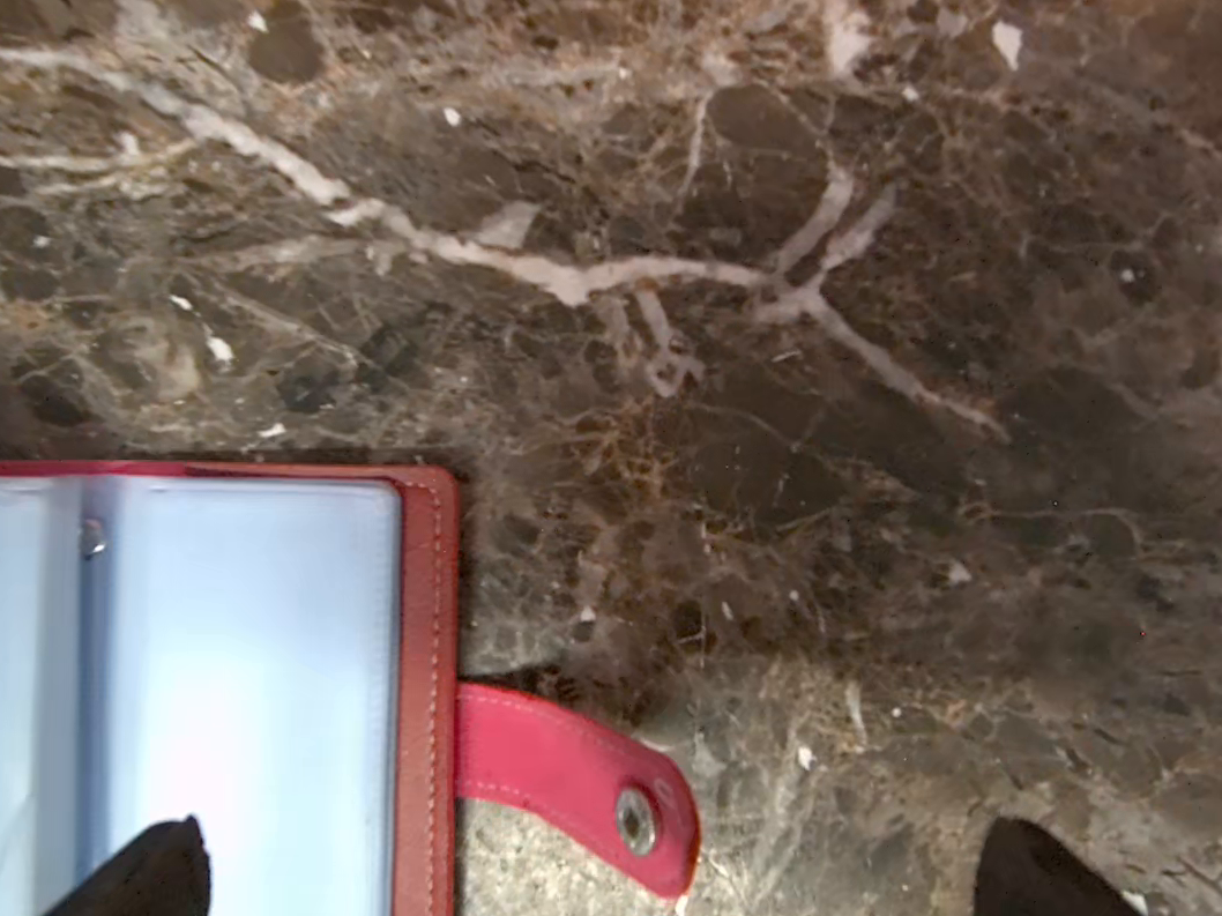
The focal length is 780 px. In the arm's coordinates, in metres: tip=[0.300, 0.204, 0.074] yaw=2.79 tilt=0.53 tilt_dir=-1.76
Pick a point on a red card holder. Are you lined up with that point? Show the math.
Red card holder: pixel (490, 744)
Where the gripper would land: (609, 745)
Offset right in the picture ≈ -0.025 m
Offset up in the picture ≈ -0.006 m
Picture right, in the arm's axes = (cos(yaw), sin(yaw)) = (cos(2.79), sin(2.79)) = (-0.939, 0.344)
Picture up, in the arm's axes = (-sin(yaw), cos(yaw)) = (-0.344, -0.939)
Move = offset right × picture right + offset up × picture up = -0.025 × (-0.939, 0.344) + (-0.006) × (-0.344, -0.939) = (0.026, -0.003) m
Target = tip + move = (0.300, 0.204) + (0.026, -0.003) = (0.326, 0.201) m
Length of the move = √(0.026² + (-0.003)²) = 0.026 m
Lined up (within 0.02 m)? 0.026 ≥ 0.02, so no
